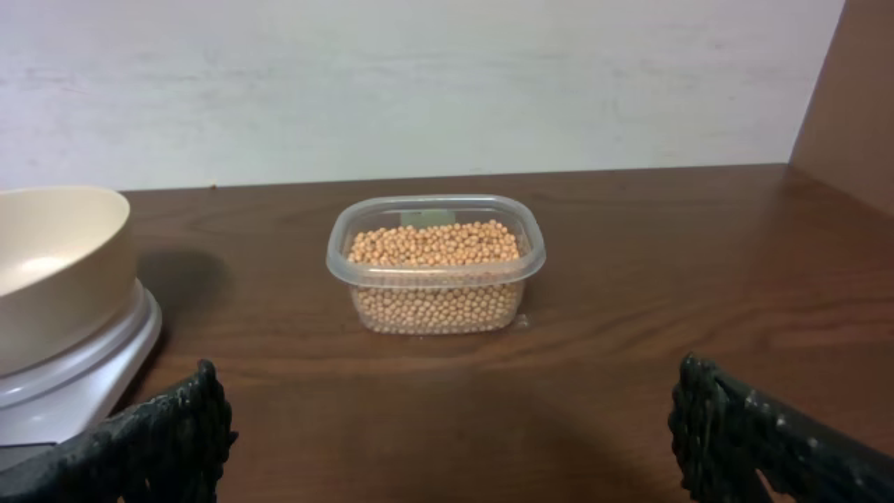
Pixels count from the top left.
Should the hand be moved left or right to match up with the bowl at pixel <66, 245>?
left

For alignment with the scale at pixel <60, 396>, would you move the gripper left or right?
left

How far off is the bowl at pixel <66, 245> from whoever took this picture? A rough figure will do. Say it as you would aloud.
thirty-five centimetres

